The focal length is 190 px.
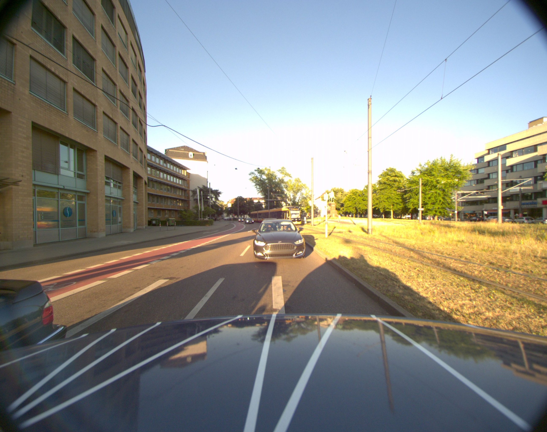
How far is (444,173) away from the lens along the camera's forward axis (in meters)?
44.1

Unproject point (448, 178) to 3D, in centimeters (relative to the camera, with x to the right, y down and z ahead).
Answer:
(4187, -939, 4615)

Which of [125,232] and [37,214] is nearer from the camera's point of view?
[37,214]

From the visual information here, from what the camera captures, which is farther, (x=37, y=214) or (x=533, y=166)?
(x=533, y=166)

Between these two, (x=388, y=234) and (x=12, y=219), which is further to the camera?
(x=388, y=234)

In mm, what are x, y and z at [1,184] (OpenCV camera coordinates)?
(-12250, -1500, 8613)

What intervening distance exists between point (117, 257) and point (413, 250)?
46.2 feet

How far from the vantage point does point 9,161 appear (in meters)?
9.41

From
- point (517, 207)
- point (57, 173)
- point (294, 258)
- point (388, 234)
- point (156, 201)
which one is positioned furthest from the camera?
point (517, 207)

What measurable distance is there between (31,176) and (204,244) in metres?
9.57

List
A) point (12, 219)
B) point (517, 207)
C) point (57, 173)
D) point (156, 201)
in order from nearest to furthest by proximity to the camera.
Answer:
point (12, 219) < point (57, 173) < point (156, 201) < point (517, 207)

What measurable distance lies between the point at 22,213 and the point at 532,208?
94509 millimetres

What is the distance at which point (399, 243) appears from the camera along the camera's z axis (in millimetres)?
11499

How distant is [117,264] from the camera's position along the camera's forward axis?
300 inches

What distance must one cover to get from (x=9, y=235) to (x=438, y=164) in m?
64.5

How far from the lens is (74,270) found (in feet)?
22.6

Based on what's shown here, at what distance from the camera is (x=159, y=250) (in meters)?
10.6

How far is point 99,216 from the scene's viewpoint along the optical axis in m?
15.1

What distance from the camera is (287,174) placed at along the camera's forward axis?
71.5 metres

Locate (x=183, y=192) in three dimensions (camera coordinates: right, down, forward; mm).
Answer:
(-27686, -7609, 58072)

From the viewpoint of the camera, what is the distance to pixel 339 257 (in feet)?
23.9

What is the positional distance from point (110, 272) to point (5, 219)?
847 cm

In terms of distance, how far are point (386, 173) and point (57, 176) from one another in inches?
2659
